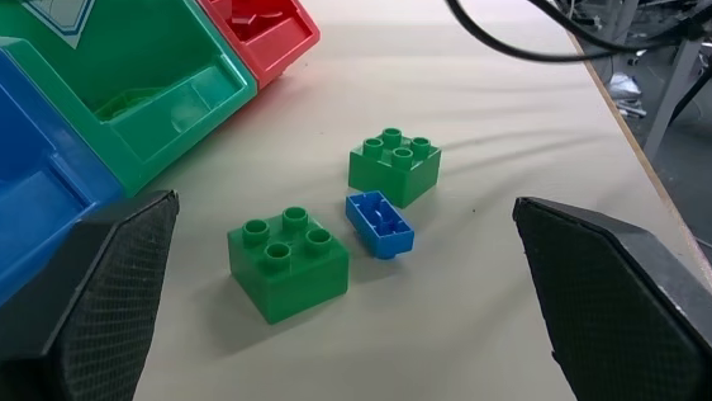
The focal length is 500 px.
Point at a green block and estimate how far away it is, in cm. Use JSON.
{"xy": [289, 263], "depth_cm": 16.4}
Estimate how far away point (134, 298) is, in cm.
7.8
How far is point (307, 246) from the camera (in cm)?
17.0
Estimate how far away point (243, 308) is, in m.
0.174
